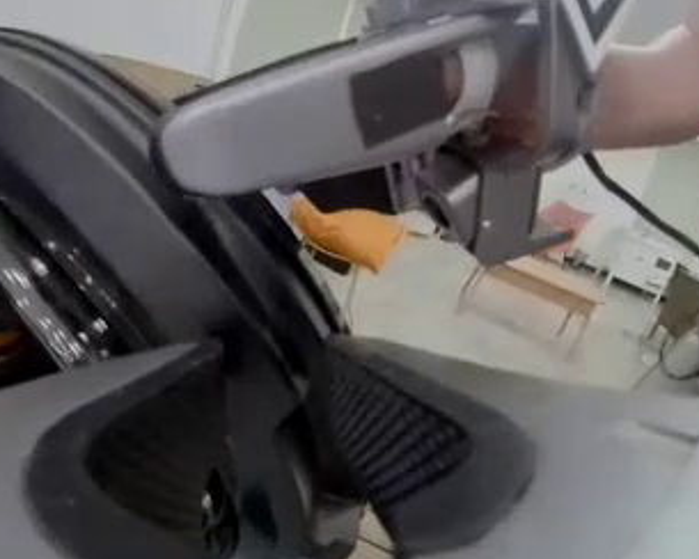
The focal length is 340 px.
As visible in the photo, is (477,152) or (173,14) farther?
(173,14)

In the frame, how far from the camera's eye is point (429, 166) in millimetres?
146

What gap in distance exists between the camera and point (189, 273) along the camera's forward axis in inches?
3.65

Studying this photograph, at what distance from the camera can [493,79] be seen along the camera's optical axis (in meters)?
0.094

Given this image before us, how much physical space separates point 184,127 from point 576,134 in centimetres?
13.0

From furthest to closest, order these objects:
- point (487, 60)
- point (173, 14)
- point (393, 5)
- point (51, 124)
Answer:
point (173, 14) → point (393, 5) → point (487, 60) → point (51, 124)

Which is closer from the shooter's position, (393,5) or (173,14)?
(393,5)

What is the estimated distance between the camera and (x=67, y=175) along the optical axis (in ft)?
0.250

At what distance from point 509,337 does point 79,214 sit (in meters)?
2.819

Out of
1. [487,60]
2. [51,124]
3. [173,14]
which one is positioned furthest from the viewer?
[173,14]

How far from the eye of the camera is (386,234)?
4.932 feet

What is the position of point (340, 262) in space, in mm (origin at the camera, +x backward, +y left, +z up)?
(-2248, 56, 107)

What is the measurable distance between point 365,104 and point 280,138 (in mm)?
25

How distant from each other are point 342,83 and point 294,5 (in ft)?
7.642

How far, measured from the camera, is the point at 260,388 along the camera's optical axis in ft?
0.393

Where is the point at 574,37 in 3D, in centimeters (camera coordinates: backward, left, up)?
(-8.6, -7.5, 6.8)

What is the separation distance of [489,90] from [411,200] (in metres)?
0.092

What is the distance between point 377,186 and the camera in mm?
177

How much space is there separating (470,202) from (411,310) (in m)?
2.349

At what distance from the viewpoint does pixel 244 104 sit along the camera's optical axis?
0.076 m

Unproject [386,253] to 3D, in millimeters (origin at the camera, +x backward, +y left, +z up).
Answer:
(-1437, -149, 104)

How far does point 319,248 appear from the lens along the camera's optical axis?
1.463 metres

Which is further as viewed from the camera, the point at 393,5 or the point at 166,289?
the point at 393,5
